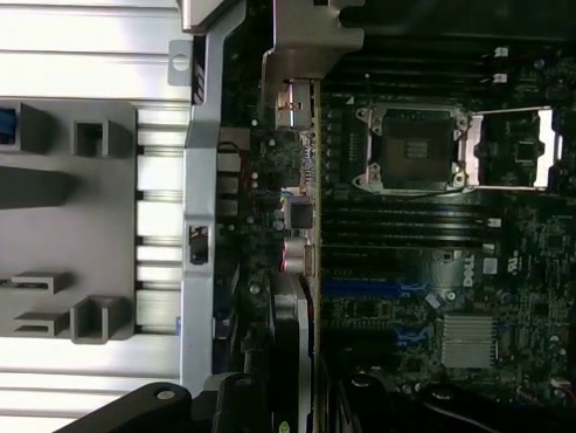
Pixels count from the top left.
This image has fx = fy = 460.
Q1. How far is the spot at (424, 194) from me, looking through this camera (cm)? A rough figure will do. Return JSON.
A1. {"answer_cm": 39}

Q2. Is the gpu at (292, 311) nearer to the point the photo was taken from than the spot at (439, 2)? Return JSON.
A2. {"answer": true}

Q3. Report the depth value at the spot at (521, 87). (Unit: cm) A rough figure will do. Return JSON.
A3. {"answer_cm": 39}

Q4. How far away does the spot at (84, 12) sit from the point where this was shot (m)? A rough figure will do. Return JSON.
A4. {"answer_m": 0.39}

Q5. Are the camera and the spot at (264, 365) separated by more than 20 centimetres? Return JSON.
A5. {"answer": false}

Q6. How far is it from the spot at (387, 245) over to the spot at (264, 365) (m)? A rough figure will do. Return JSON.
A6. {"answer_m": 0.28}

